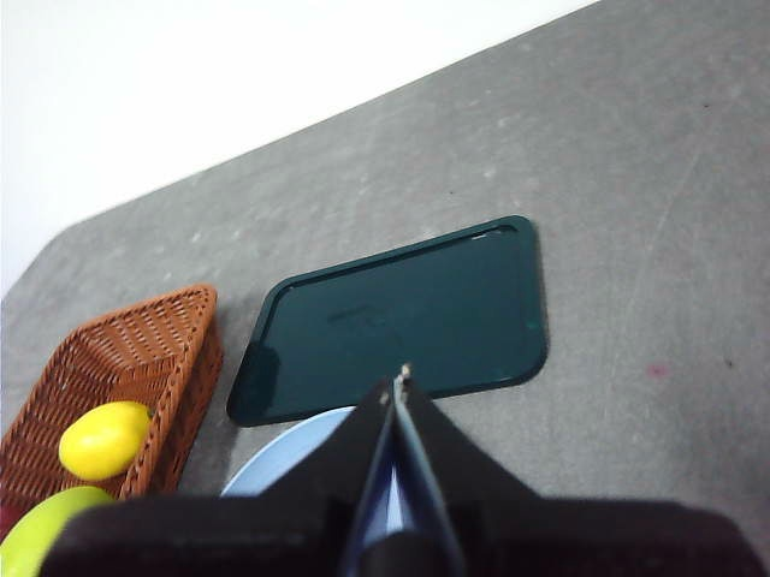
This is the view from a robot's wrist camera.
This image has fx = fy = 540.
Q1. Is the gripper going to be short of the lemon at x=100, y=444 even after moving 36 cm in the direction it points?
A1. No.

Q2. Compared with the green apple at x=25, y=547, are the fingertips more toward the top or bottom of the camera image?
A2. Top.

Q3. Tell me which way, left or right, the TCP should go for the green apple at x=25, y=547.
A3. Left.

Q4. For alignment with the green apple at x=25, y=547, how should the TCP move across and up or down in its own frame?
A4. Left 22.9 cm, then down 20.1 cm.

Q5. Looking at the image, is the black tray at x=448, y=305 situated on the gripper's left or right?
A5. Right.

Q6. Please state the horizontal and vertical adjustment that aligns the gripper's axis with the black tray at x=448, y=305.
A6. Right 4.2 cm, then down 9.3 cm.

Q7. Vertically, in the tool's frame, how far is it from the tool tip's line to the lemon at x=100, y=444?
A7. Down 19.6 cm.

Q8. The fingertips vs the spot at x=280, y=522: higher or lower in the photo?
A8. Higher.

